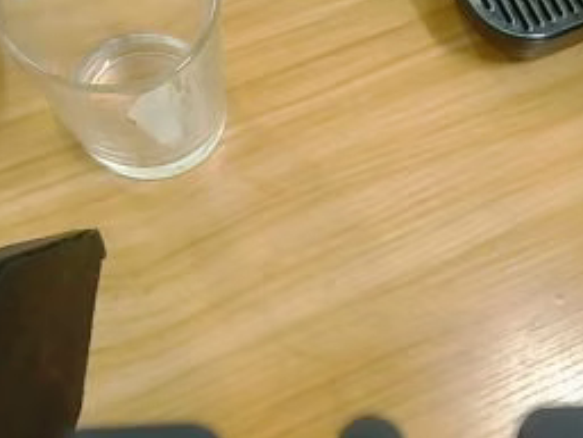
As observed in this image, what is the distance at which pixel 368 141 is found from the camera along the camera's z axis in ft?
1.015

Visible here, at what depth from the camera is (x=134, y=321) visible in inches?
11.02

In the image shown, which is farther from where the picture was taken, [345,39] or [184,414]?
[345,39]

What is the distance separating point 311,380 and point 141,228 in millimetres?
96

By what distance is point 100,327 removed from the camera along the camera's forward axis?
0.915 feet

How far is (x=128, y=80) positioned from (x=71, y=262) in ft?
0.687

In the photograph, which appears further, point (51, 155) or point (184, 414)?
point (51, 155)

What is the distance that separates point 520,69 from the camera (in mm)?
325

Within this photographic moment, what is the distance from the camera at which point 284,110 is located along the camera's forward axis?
1.025ft

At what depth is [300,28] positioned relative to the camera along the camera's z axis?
0.326m

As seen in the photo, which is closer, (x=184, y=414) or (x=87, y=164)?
(x=184, y=414)

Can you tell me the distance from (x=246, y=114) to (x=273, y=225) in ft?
0.176

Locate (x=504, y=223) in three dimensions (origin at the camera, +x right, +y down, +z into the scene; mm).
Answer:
(97, 2, 300)

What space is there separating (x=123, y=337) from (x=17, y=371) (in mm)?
188

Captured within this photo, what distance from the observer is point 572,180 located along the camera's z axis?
0.308 meters

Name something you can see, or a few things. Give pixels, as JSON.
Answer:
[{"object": "glass", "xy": [112, 37]}]

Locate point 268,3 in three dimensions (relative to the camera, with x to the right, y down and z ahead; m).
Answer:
(-0.010, -0.101, 0.330)

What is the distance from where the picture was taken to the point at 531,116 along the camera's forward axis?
0.317 meters
